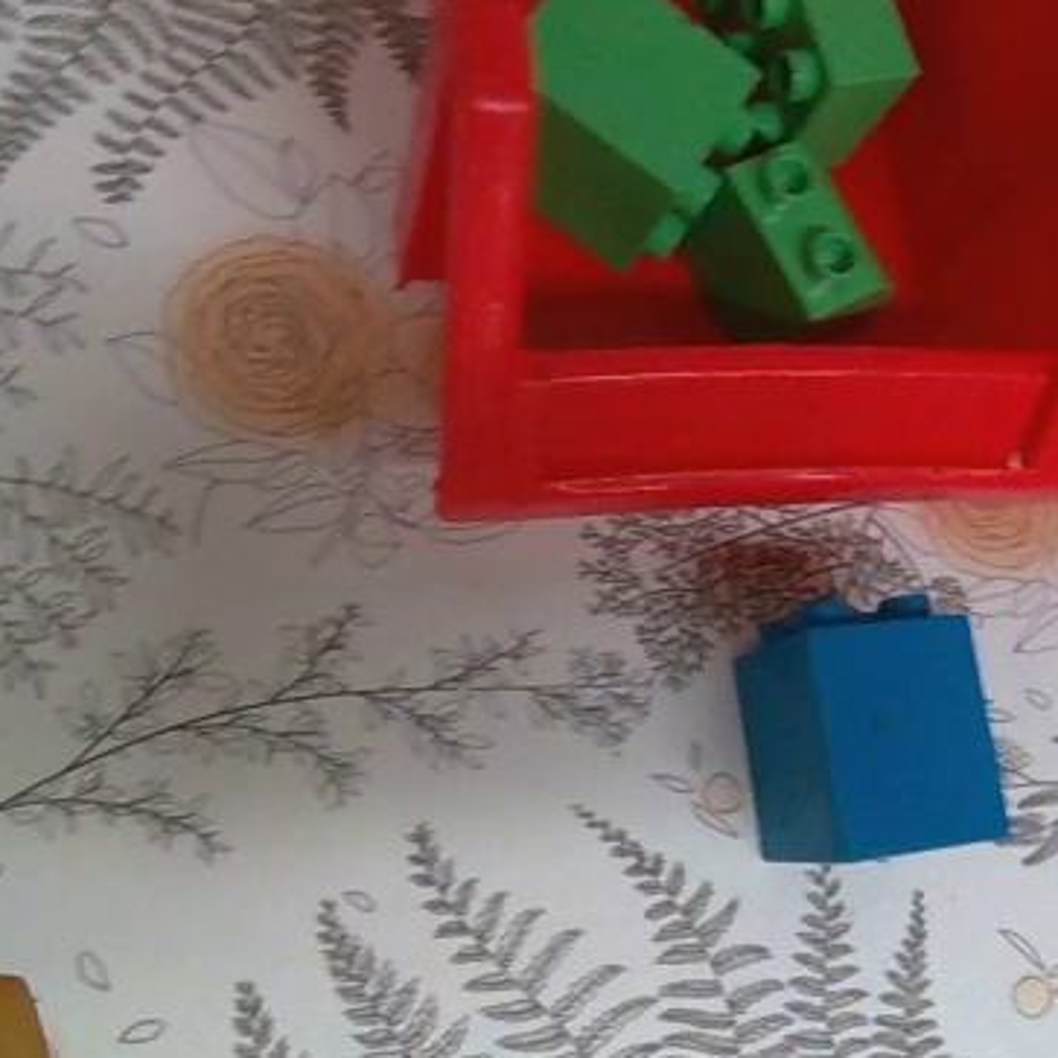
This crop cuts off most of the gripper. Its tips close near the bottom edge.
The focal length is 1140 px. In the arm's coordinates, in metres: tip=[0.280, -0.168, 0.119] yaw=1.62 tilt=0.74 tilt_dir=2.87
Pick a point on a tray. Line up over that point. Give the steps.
Tray: pixel (759, 432)
Going straight down, the gripper lands at: (410, 958)
Offset right in the image ≈ 0.050 m
Offset up in the image ≈ 0.083 m
Image right, in the arm's axes = (cos(yaw), sin(yaw)) = (cos(1.62), sin(1.62)) = (-0.049, 0.999)
Image up, in the arm's axes = (-sin(yaw), cos(yaw)) = (-0.999, -0.049)
Move = offset right × image right + offset up × image up = 0.050 × (-0.049, 0.999) + 0.083 × (-0.999, -0.049) = (-0.085, 0.046) m
Goal = tip + move = (0.280, -0.168) + (-0.085, 0.046) = (0.195, -0.122) m
Length of the move = √((-0.085)² + 0.046²) = 0.097 m
Lined up to begin with (within 0.02 m)? 0.097 ≥ 0.02, so no
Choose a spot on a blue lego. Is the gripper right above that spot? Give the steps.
Blue lego: pixel (870, 738)
Going straight down, the gripper lands at: (410, 958)
Offset right in the image ≈ 0.070 m
Offset up in the image ≈ 0.034 m
Image right, in the arm's axes = (cos(yaw), sin(yaw)) = (cos(1.62), sin(1.62)) = (-0.049, 0.999)
Image up, in the arm's axes = (-sin(yaw), cos(yaw)) = (-0.999, -0.049)
Move = offset right × image right + offset up × image up = 0.070 × (-0.049, 0.999) + 0.034 × (-0.999, -0.049) = (-0.037, 0.068) m
Goal = tip + move = (0.280, -0.168) + (-0.037, 0.068) = (0.243, -0.100) m
Length of the move = √((-0.037)² + 0.068²) = 0.077 m
Lined up (within 0.02 m)? 0.077 ≥ 0.02, so no
